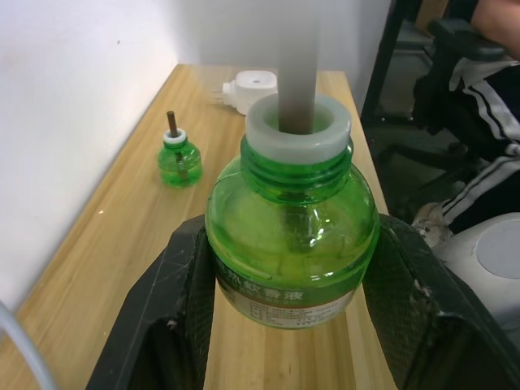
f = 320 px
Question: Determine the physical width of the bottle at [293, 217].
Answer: Around 40 millimeters

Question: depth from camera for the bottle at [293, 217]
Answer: Around 69 millimeters

